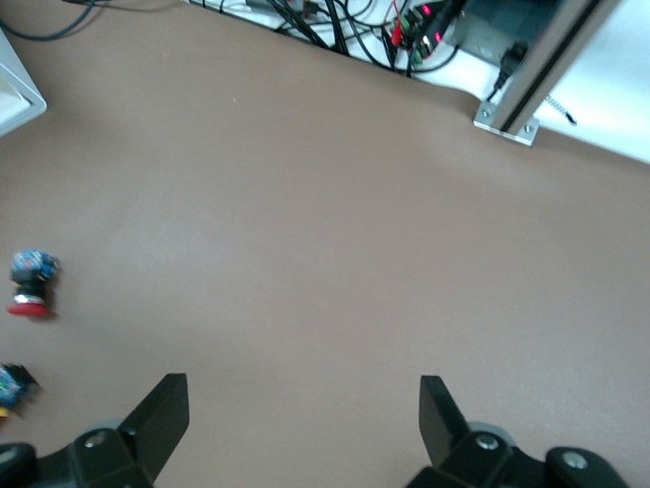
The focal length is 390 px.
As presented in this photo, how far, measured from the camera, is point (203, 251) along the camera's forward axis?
50.1 centimetres

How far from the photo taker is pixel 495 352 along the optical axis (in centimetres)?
45.4

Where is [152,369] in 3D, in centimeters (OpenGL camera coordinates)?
(-20.8, -14.4, -46.4)

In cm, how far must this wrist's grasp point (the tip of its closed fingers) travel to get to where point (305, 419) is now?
30.8

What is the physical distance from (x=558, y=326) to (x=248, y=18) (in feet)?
2.00

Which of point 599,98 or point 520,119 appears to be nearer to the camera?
point 520,119

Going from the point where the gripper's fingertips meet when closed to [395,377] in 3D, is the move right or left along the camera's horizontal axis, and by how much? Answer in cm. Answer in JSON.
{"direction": "right", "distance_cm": 8.8}

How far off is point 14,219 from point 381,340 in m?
0.51

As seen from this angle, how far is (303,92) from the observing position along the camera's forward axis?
22.01 inches

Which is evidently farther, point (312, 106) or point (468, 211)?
point (312, 106)

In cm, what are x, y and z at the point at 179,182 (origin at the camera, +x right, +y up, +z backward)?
(-20.1, 8.9, -52.9)

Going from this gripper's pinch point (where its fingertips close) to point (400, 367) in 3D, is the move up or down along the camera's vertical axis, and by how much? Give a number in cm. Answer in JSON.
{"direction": "down", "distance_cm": 7.5}

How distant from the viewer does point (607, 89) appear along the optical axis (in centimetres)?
54.1

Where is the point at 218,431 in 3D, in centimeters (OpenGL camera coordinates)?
(-12.4, -20.7, -44.3)

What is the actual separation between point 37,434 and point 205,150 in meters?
0.40

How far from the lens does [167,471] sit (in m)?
0.43

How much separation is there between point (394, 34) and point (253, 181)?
0.30 meters

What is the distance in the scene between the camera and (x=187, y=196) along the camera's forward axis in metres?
0.52

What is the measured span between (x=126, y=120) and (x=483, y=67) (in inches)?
20.27

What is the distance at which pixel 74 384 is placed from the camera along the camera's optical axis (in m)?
0.46

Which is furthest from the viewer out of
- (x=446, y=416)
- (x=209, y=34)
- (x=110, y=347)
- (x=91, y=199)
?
(x=209, y=34)

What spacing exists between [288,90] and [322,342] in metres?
0.35

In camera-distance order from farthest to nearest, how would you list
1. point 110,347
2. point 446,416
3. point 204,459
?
1. point 110,347
2. point 204,459
3. point 446,416

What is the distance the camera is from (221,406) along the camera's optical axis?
1.477 feet

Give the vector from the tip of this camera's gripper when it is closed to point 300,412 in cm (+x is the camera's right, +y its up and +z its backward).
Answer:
(-2.2, -12.3, -28.1)

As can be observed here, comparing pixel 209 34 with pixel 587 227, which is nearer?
pixel 587 227

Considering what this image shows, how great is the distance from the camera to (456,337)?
0.46 meters
